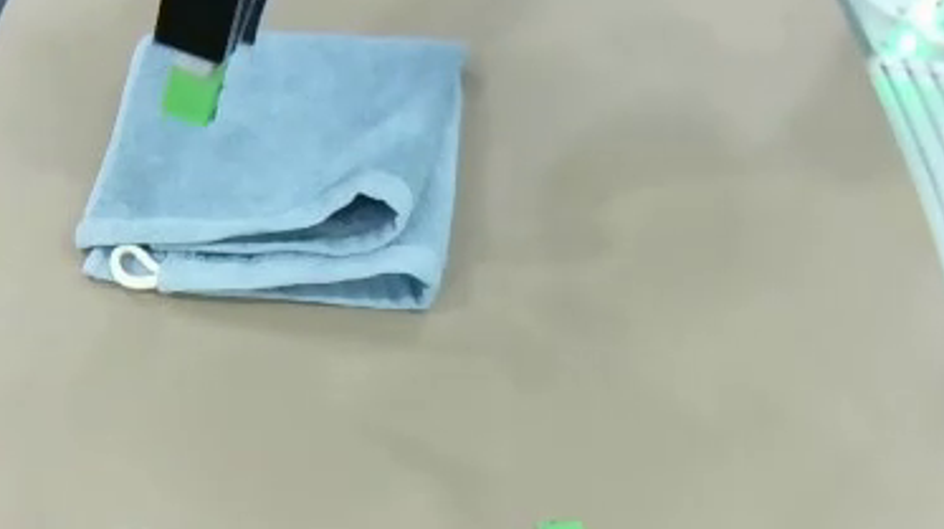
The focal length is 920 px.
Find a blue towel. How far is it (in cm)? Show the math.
Location: (312, 193)
Edges: (108, 152), (454, 177)
Size in pixels = √((454 - 108)² + (177 - 152)²) = 347 px
Real size ≈ 19.7 cm
Distance = focal length × real size / size in pixels = 920 × 19.7 / 347 = 52.2 cm
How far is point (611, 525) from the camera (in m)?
0.39
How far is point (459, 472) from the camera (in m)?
0.41
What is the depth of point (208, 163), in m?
0.50
